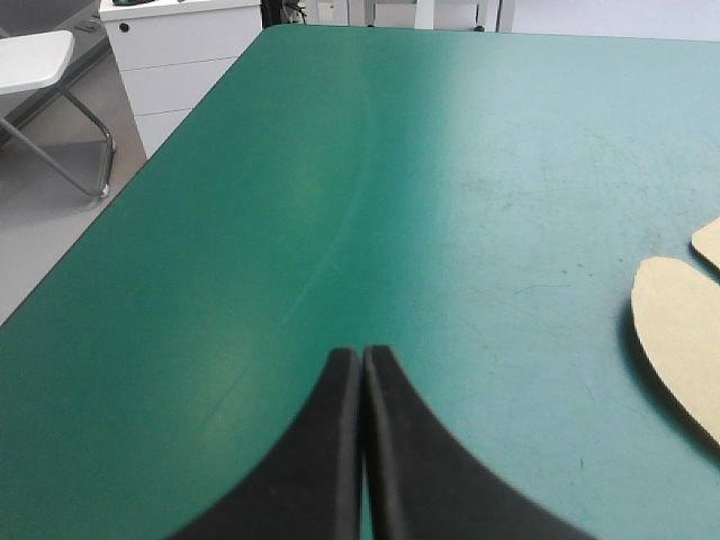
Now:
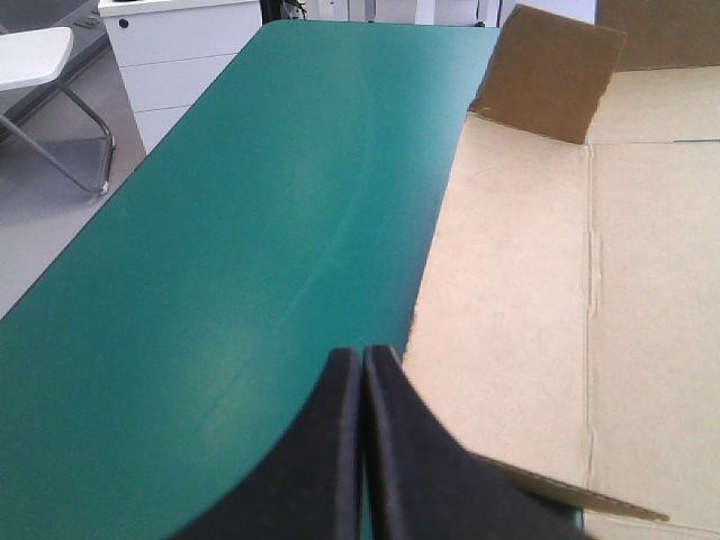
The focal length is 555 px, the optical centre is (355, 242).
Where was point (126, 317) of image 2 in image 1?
[128, 319]
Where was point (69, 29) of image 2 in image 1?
[69, 33]
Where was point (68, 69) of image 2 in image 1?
[68, 72]
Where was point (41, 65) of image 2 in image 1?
[41, 69]
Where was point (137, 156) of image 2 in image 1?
[138, 159]
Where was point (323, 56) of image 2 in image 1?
[324, 61]
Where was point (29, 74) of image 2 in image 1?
[30, 78]
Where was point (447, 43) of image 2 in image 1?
[446, 47]
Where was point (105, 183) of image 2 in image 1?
[105, 187]
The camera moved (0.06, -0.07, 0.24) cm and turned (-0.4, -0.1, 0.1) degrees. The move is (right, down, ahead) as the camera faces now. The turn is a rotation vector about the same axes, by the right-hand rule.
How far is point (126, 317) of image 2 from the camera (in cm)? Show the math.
Same point in image 1: (128, 319)
Lens distortion: small
Corrected for the turn = (128, 319) rotated by (0.4, 0.1, -0.1) degrees = (129, 315)
Parallax in x = 129 − 126 = 3 px, too small to triangulate
Depth by eye ≈ 34.3 cm
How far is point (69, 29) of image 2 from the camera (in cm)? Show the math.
Same point in image 1: (69, 33)
Lens distortion: small
Corrected for the turn = (69, 33) rotated by (0.4, 0.1, -0.1) degrees = (69, 29)
Parallax in x = 69 − 69 = 0 px, too small to triangulate
Depth by eye ≈ 158.8 cm
